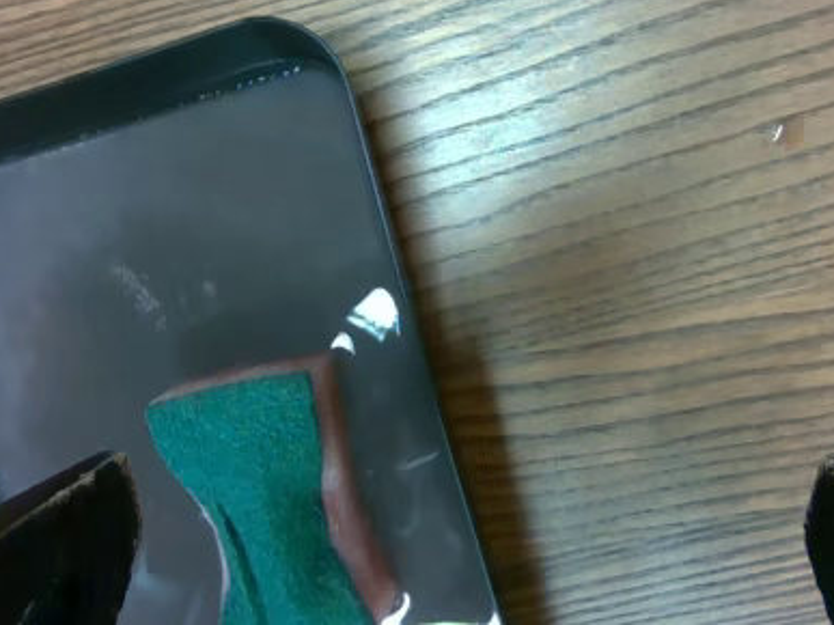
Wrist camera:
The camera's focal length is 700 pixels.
What's the spacing between the jaw tips and the black tray seen at (115, 235), in m? Number only. 0.193
distance gripper fingertips→the sponge seen at (248, 434), in m? Number only. 0.138
